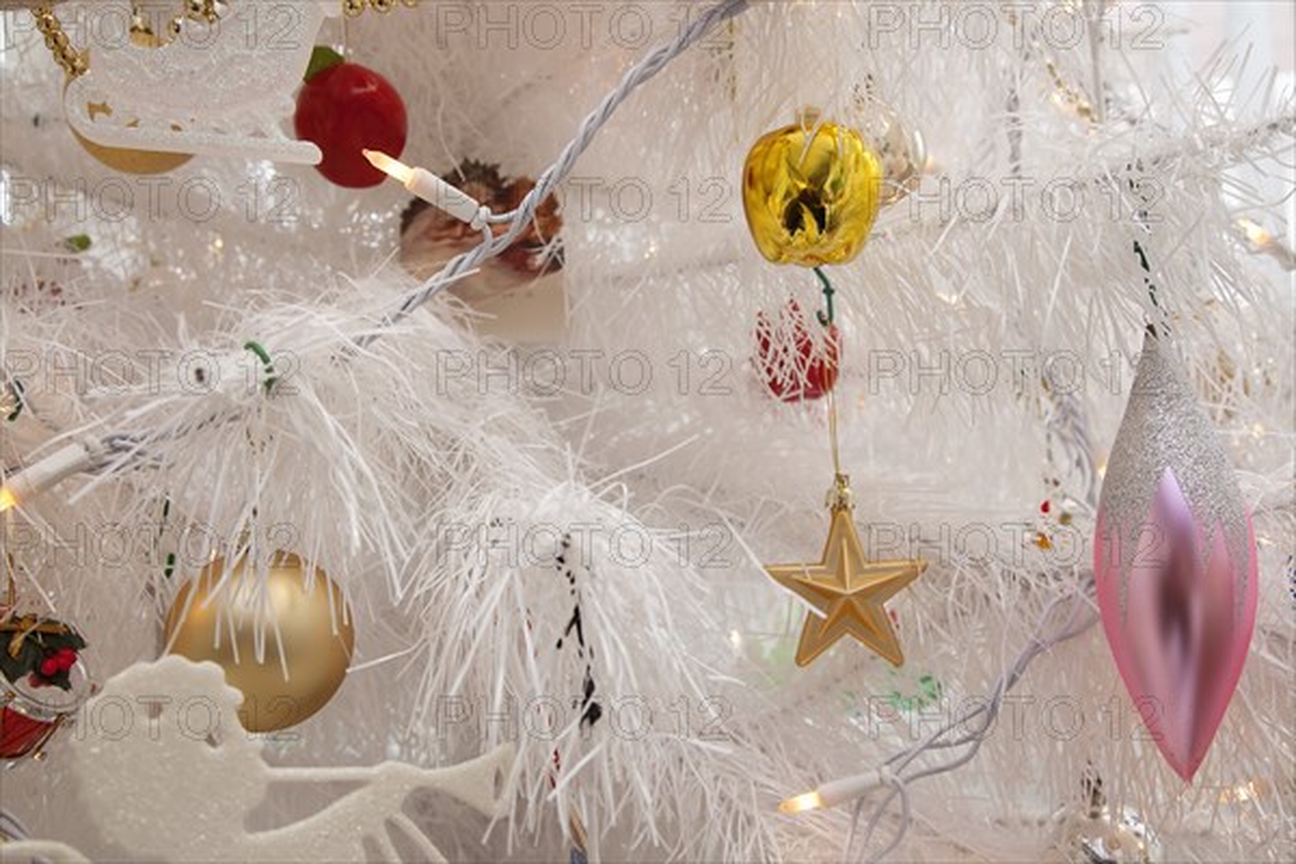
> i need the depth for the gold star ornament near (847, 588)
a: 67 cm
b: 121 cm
a
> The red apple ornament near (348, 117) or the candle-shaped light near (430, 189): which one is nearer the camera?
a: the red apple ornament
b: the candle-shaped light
b
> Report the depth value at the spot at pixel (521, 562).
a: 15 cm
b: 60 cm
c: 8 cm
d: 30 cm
b
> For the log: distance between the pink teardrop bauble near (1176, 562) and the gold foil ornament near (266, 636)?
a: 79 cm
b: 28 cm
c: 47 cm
b
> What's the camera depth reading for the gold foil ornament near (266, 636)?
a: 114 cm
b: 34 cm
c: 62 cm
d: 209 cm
c
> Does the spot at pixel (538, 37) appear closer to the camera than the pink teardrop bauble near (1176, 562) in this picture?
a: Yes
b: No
b
